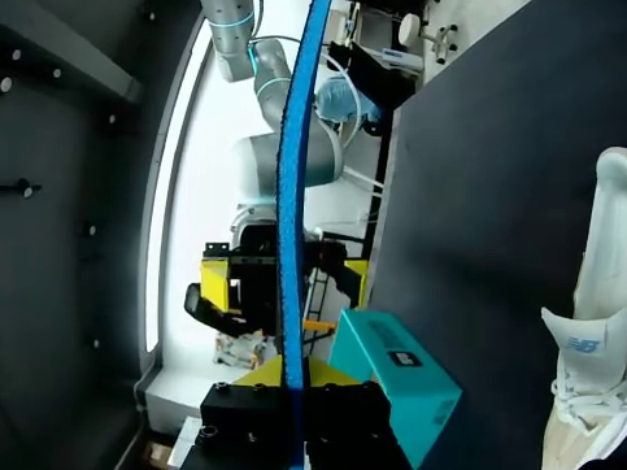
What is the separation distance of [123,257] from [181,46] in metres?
2.728

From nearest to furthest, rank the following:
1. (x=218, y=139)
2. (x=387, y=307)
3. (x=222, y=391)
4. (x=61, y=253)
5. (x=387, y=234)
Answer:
1. (x=222, y=391)
2. (x=387, y=307)
3. (x=387, y=234)
4. (x=61, y=253)
5. (x=218, y=139)

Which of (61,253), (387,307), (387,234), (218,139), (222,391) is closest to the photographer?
(222,391)

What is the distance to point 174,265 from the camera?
3104 mm

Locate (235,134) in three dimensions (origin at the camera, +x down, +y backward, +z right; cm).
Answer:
(-120.1, -300.4, -90.1)

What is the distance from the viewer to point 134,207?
2653mm

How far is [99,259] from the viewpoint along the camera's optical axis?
2.588 m

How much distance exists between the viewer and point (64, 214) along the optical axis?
192.1 cm

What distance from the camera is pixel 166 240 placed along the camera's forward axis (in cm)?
307.7

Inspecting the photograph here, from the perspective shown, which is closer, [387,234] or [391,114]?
[387,234]

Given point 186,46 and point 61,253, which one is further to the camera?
point 186,46

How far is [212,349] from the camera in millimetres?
3215

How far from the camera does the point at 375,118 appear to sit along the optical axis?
2.105 meters

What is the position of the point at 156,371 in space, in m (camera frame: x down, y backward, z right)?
(1.919, -3.066, -2.208)

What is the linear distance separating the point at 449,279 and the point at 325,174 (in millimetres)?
301

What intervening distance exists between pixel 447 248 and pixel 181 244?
3.198 metres

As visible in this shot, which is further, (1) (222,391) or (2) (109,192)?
(2) (109,192)

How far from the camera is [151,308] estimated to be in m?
2.788

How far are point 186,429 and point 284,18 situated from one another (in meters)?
5.378

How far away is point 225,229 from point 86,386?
279.0 centimetres

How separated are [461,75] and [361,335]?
0.616m

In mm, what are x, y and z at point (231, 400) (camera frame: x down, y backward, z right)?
(51, -71, -25)

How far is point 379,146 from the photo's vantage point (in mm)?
2979
